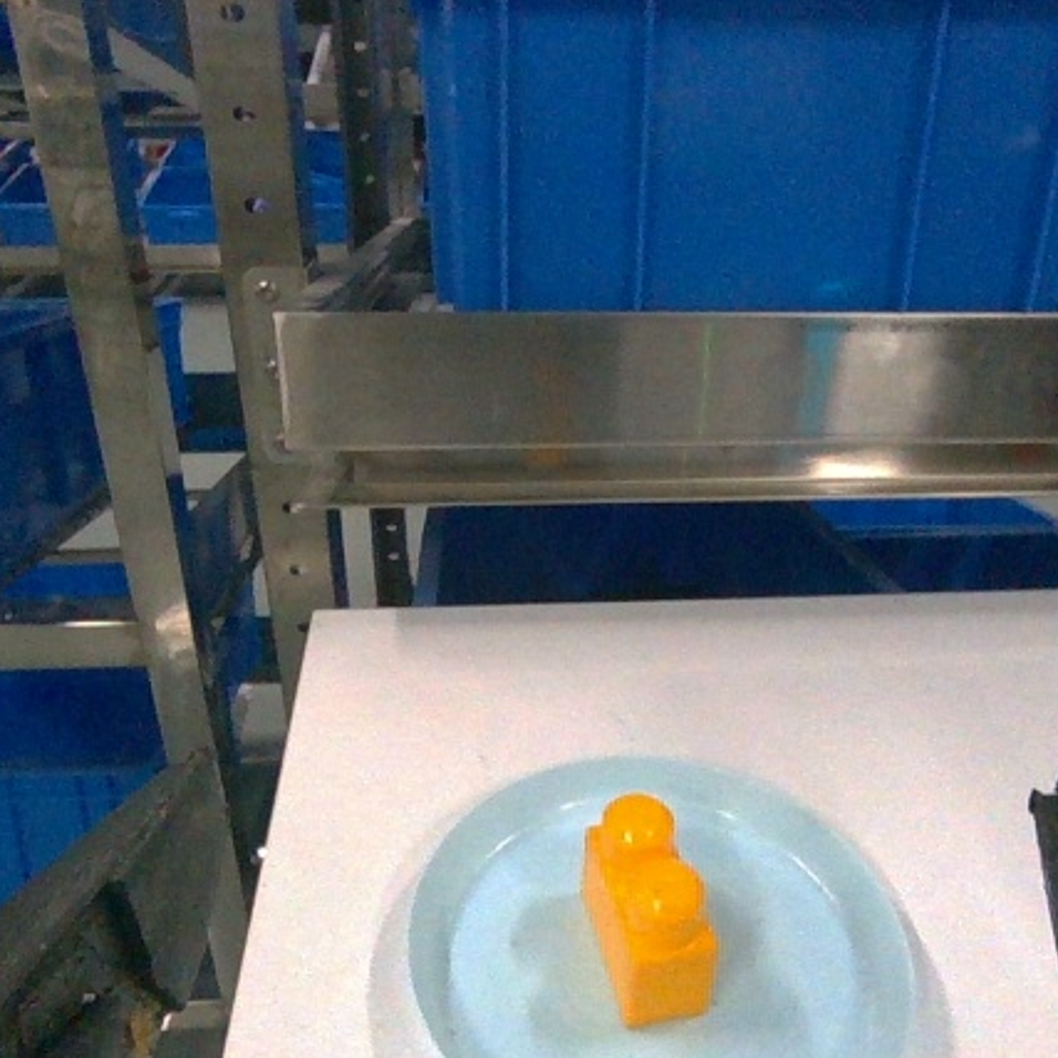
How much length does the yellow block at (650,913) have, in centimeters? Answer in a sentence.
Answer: In the real world, the longest dimension of the yellow block at (650,913) is about 8 cm.
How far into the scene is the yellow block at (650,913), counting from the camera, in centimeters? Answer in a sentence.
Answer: The yellow block at (650,913) is at a depth of 33 cm.
